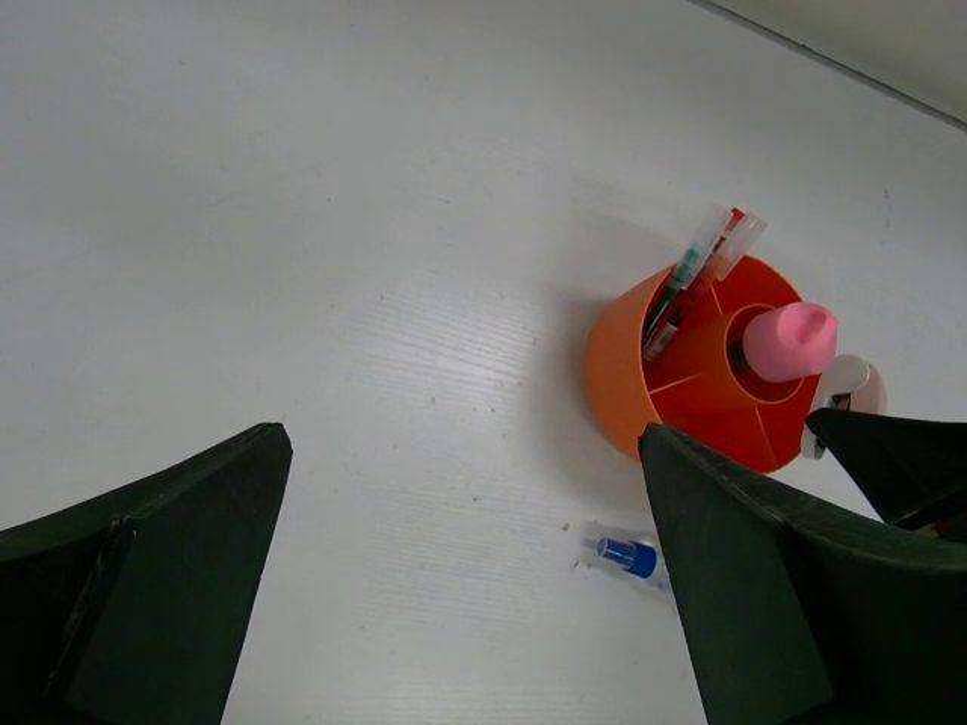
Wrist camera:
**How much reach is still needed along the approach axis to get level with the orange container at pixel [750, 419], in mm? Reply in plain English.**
The approach depth from the fingertips to the orange container at pixel [750, 419] is about 133 mm.

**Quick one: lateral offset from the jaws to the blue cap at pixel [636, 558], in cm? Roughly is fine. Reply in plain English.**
The lateral shift required before the jaws line up with the blue cap at pixel [636, 558] is 11 cm to the right.

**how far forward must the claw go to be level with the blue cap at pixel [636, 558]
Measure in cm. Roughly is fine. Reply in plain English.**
The remaining forward travel before the fingers are even with the blue cap at pixel [636, 558] is 8 cm.

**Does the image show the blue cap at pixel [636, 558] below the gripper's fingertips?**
Yes.

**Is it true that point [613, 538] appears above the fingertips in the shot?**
No.

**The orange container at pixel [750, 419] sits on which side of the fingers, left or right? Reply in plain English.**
Horizontally, the orange container at pixel [750, 419] is offset from the gripper to the right.

